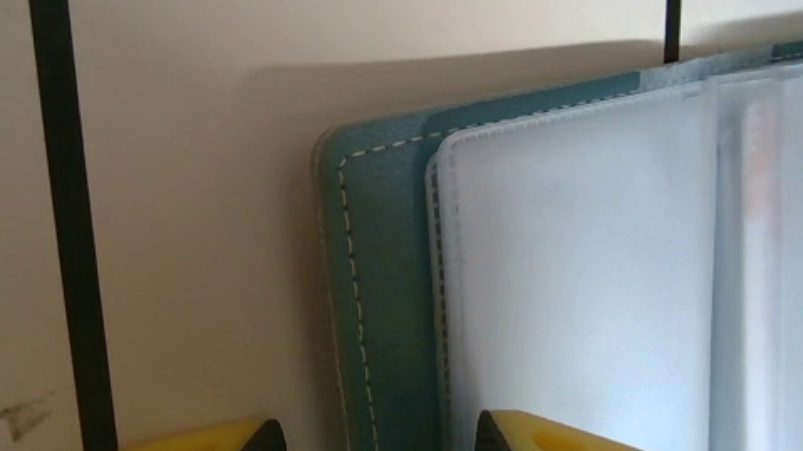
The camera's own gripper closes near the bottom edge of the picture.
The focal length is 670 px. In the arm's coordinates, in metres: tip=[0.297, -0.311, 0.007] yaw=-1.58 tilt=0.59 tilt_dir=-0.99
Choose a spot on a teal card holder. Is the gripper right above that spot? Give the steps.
Teal card holder: pixel (391, 295)
Where the gripper would land: (372, 439)
Error right in the picture ≈ 0.002 m
Error up in the picture ≈ 0.021 m
Picture right, in the arm's axes = (cos(yaw), sin(yaw)) = (cos(-1.58), sin(-1.58)) = (-0.009, -1.000)
Picture up, in the arm's axes = (-sin(yaw), cos(yaw)) = (1.000, -0.009)
Move = error right * picture right + error up * picture up = 0.002 * (-0.009, -1.000) + 0.021 * (1.000, -0.009) = (0.021, -0.002) m
Target = tip + move = (0.297, -0.311) + (0.021, -0.002) = (0.318, -0.313) m
Distance to move = sqrt(0.021^2 + (-0.002)^2) = 0.021 m
Lined up (within 0.02 m)? 0.021 >= 0.02, so no
